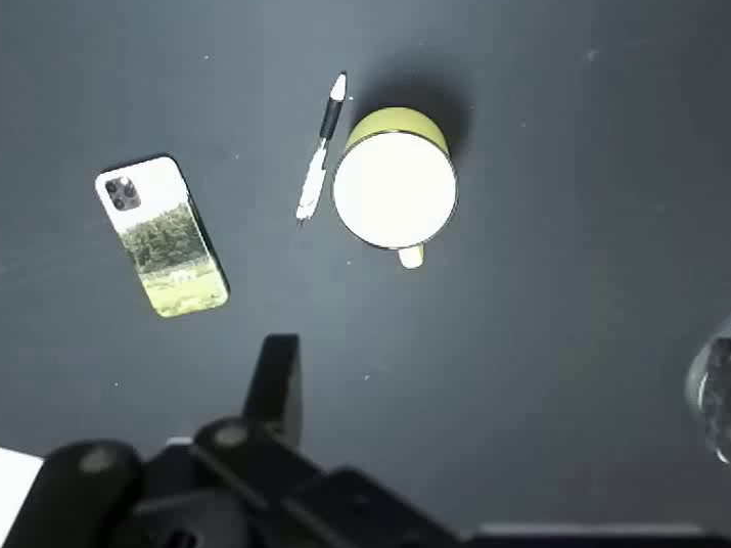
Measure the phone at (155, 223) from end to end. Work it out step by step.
True size ≈ 14.9 cm
Edges: (132, 165), (191, 311)
Apparent size = √((191 - 132)² + (311 - 165)²) = 157 px
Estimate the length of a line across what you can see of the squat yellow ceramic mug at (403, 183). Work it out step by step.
True size ≈ 9.2 cm
Edges: (346, 148), (451, 213)
Apparent size = √((451 - 346)² + (213 - 148)²) = 123 px
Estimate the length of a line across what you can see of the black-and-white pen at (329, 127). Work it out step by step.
True size ≈ 13.6 cm
Edges: (302, 223), (345, 74)
Apparent size = √((345 - 302)² + (223 - 74)²) = 155 px
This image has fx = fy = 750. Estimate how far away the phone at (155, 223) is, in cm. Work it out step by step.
Distance = focal length · true size / apparent size = 750 · 14.9 / 157 = 71.2 cm
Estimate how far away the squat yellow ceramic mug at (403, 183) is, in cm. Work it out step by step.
Distance = focal length · true size / apparent size = 750 · 9.2 / 123 = 56.1 cm
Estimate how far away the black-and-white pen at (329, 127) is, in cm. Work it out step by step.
Distance = focal length · true size / apparent size = 750 · 13.6 / 155 = 65.8 cm
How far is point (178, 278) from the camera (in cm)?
70.4
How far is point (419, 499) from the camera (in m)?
0.831
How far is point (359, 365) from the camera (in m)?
0.747
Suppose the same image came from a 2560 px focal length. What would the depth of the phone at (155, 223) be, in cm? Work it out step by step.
Distance = focal length · true size / apparent size = 2560 · 14.9 / 157 = 243.0 cm
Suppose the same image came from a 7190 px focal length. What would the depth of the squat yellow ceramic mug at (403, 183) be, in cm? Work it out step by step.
Distance = focal length · true size / apparent size = 7190 · 9.2 / 123 = 537.8 cm
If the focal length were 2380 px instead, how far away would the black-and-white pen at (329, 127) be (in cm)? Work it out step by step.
Distance = focal length · true size / apparent size = 2380 · 13.6 / 155 = 208.8 cm
